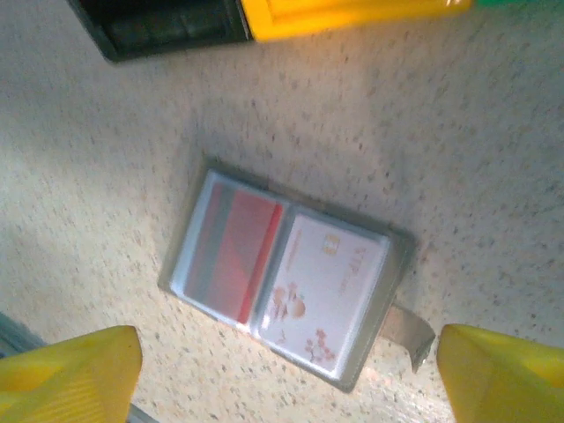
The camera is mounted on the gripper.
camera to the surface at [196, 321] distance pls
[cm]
The surface at [196, 321] sits about 25.7cm away.
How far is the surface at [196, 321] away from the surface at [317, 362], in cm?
Just about 9.7cm.
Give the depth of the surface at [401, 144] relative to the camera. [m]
Approximately 0.207m.
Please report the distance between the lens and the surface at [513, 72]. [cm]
18.6cm from the camera.
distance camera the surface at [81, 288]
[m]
It's 0.301m away.
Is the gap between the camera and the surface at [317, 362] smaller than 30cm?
Yes
